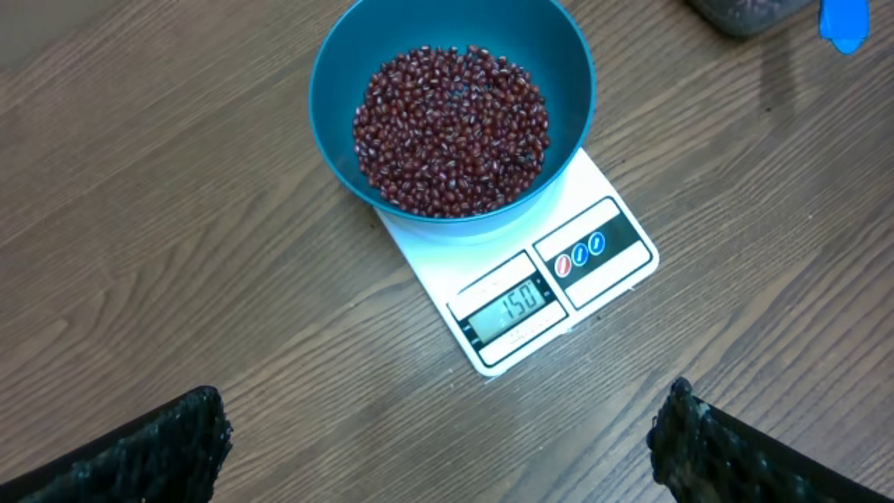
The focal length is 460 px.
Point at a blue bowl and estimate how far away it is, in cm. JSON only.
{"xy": [525, 28], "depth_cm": 29.8}
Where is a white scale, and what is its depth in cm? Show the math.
Position in the image: (520, 270)
Edge pixels: (432, 298), (610, 185)
Apparent size = sqrt((610 - 432)**2 + (298 - 185)**2) = 211 px
Physical size ~ 15.1 cm
Distance from the camera = focal length * physical size / apparent size = 460 * 15.1 / 211 = 32.9 cm
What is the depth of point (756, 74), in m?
0.361
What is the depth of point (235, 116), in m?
0.389
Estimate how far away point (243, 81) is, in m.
0.397
